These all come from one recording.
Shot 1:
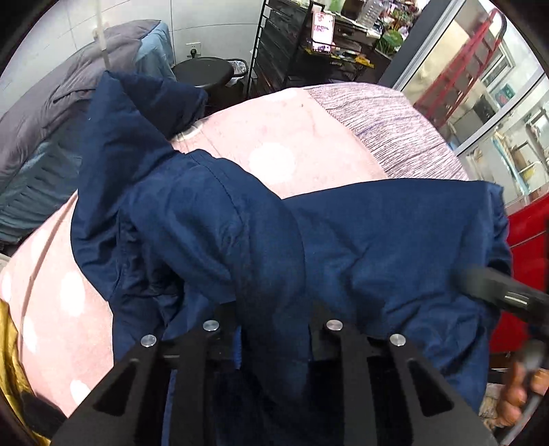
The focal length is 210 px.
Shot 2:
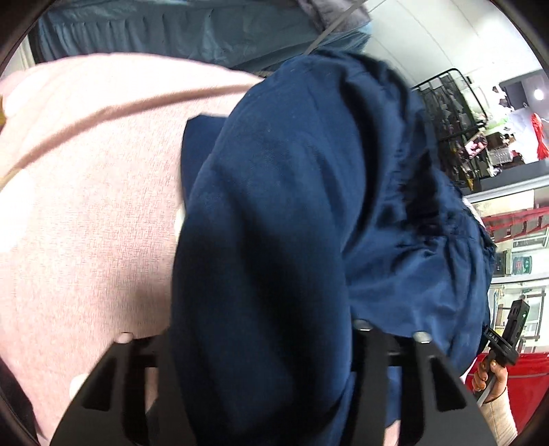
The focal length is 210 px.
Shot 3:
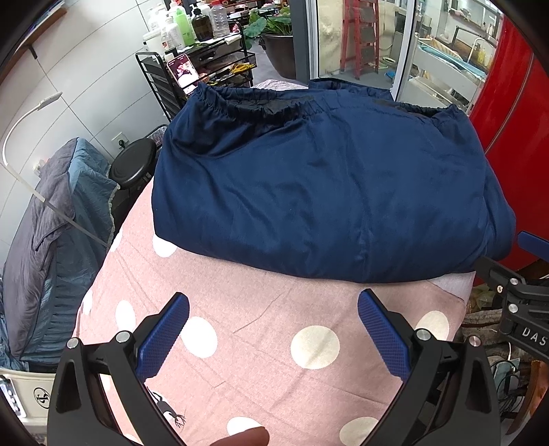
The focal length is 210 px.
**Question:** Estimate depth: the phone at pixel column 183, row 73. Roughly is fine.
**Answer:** Relative to the camera, the phone at pixel column 183, row 73 sits at a depth of 516 millimeters.

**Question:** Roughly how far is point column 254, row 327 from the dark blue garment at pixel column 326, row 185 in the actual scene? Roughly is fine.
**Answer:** Point column 254, row 327 and the dark blue garment at pixel column 326, row 185 are 223 millimeters apart.

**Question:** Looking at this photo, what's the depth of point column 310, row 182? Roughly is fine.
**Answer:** The camera sees point column 310, row 182 at a depth of 241 millimeters.

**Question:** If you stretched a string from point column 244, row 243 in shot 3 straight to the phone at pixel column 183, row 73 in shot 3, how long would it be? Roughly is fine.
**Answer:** Point column 244, row 243 in shot 3 and the phone at pixel column 183, row 73 in shot 3 sit about 669 millimeters from each other.

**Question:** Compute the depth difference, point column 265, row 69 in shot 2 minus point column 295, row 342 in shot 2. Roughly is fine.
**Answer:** Compared with point column 295, row 342 in shot 2, point column 265, row 69 in shot 2 is farther from the lens by 506 millimeters.

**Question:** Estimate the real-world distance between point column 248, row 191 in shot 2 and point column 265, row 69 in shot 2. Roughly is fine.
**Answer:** The vector from point column 248, row 191 in shot 2 to point column 265, row 69 in shot 2 has a length of 739 millimeters.

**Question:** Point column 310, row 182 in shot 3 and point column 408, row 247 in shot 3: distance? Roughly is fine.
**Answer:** The distance of point column 310, row 182 in shot 3 from point column 408, row 247 in shot 3 is about 138 millimeters.

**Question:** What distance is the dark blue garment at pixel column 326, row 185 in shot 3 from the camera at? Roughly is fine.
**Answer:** Along the camera's viewing axis, the dark blue garment at pixel column 326, row 185 in shot 3 is 235 millimeters out.

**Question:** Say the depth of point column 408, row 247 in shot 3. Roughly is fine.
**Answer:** The depth of point column 408, row 247 in shot 3 is 203 millimeters.

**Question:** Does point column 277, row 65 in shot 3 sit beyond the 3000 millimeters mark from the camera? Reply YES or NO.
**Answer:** NO

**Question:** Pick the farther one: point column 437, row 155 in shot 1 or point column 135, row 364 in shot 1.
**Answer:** Comparing point column 437, row 155 in shot 1 with point column 135, row 364 in shot 1, the object at greater depth is point column 437, row 155 in shot 1.

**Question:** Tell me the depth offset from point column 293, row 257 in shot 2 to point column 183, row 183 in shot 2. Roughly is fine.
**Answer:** The camera's distance to point column 183, row 183 in shot 2 is greater than its distance to point column 293, row 257 in shot 2 by 70 millimeters.

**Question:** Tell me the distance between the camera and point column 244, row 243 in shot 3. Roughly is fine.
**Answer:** In camera coordinates, point column 244, row 243 in shot 3 has a depth of 249 millimeters.

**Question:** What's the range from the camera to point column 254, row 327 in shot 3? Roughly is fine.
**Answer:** Point column 254, row 327 in shot 3 appears at a camera distance of 294 millimeters.

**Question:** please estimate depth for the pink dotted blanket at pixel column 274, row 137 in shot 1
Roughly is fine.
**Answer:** Judging by eye, the pink dotted blanket at pixel column 274, row 137 in shot 1 is 331 millimeters from the camera.

